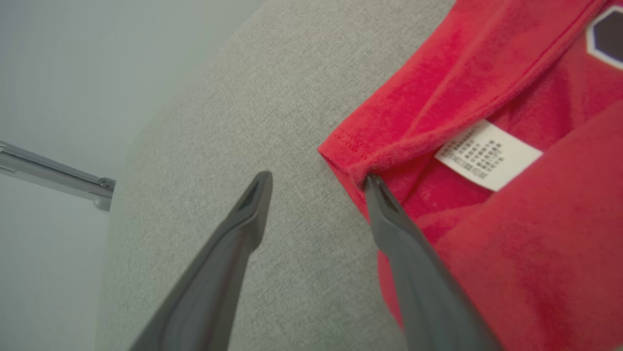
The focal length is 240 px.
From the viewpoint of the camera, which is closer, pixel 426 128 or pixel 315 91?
pixel 426 128

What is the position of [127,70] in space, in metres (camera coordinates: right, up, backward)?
(-0.489, 0.257, -0.614)

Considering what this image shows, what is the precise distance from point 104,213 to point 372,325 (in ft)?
2.767

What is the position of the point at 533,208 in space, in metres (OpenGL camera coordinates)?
(0.074, -0.014, -0.077)

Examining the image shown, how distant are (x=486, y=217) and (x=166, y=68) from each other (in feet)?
2.593

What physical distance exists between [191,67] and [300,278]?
2.334 ft

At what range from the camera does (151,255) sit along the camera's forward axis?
20.9 centimetres

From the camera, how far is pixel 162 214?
0.223 m

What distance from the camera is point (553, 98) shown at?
3.91 inches

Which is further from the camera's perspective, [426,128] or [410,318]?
[426,128]

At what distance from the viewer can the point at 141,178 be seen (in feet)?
0.949

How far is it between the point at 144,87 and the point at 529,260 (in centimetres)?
83.7

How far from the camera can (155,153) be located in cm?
29.3

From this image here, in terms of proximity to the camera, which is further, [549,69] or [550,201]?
[549,69]

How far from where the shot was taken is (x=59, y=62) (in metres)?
0.540

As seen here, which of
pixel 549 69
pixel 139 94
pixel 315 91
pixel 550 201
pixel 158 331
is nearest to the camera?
pixel 158 331

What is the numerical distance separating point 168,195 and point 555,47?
29.2 centimetres

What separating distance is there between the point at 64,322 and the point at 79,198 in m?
0.343

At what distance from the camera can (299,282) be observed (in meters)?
0.130

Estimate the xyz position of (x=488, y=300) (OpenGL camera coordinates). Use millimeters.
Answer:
(61, -45, -78)

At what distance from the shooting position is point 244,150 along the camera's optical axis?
193 millimetres

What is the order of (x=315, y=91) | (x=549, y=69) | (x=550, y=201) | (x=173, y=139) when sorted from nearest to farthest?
(x=550, y=201) < (x=549, y=69) < (x=315, y=91) < (x=173, y=139)

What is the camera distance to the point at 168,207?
0.728ft
